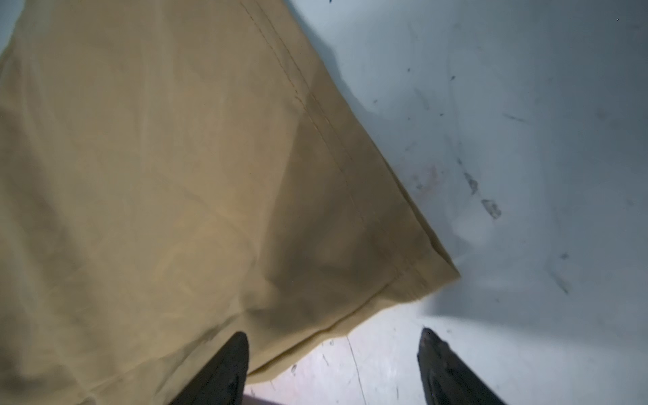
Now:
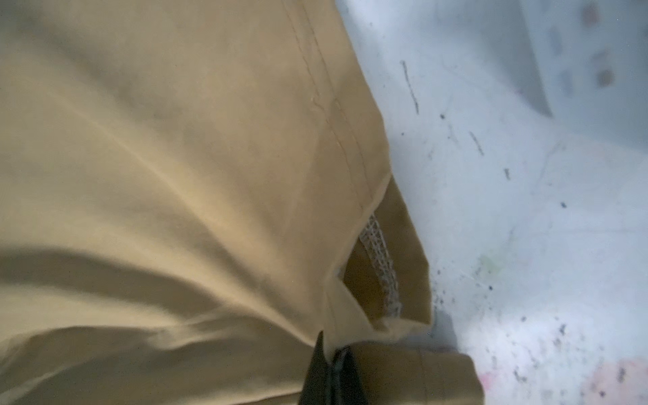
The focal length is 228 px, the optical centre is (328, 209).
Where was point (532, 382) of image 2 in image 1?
out of view
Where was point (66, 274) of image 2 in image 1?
out of view
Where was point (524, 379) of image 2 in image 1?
out of view
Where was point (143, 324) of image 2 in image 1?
out of view
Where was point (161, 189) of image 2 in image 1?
out of view
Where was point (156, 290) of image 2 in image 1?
out of view
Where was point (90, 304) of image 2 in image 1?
out of view
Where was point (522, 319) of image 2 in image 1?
out of view
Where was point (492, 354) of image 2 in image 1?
out of view
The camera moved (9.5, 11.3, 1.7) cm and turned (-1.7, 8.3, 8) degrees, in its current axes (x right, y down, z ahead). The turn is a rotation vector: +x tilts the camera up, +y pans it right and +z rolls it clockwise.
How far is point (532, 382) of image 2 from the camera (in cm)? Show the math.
Same point in image 1: out of view, so can't triangulate
Depth ≈ 9.6 cm
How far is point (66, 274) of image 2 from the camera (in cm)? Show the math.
Same point in image 1: out of view, so can't triangulate
Depth ≈ 11.1 cm
